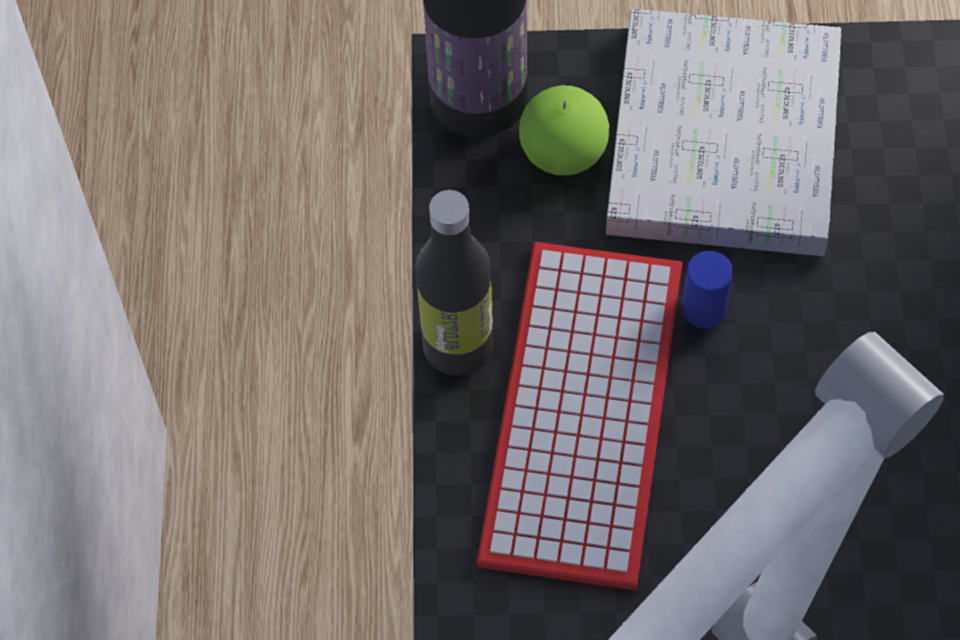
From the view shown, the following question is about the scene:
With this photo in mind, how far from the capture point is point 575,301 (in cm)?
188.8

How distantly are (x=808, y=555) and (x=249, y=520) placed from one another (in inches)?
54.14

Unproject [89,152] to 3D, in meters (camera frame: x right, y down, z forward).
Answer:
(-0.536, -0.230, 3.027)

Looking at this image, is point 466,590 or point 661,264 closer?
point 466,590

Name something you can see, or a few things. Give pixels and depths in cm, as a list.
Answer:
- cylinder [707, 289]: 182.8 cm
- box [726, 132]: 194.2 cm

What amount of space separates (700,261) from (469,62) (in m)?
0.26

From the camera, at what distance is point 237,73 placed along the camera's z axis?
3082 millimetres

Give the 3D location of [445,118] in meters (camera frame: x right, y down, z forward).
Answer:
(-0.031, -0.181, 1.976)

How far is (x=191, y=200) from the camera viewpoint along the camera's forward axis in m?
2.99

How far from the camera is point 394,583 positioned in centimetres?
272.7

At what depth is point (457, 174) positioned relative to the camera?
196.6 centimetres

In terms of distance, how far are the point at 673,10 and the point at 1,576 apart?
155.1 centimetres

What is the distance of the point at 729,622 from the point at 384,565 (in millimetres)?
1155

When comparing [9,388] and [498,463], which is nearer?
[498,463]

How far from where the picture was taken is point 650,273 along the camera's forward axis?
6.232ft

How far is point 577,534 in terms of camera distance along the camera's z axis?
5.860 feet

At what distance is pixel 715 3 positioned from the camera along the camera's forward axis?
312.0cm

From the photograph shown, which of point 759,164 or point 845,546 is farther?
point 759,164
